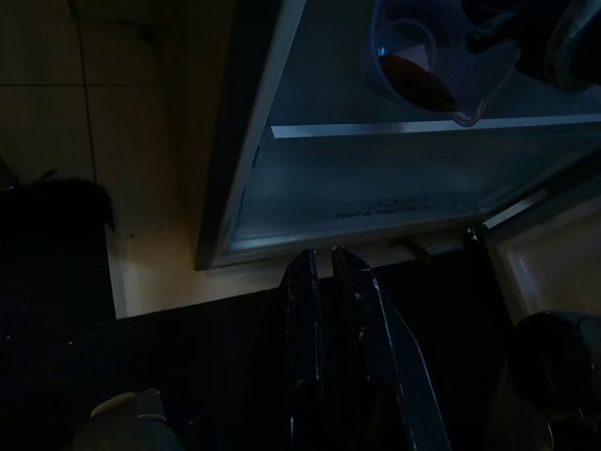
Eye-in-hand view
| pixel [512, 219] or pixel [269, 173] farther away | Pixel [512, 219]. |
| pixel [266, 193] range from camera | 38.7 centimeters. |
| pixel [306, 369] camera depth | 6.7 centimeters. |
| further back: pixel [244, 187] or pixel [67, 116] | Pixel [67, 116]. |
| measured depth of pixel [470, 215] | 62.1 centimeters. |
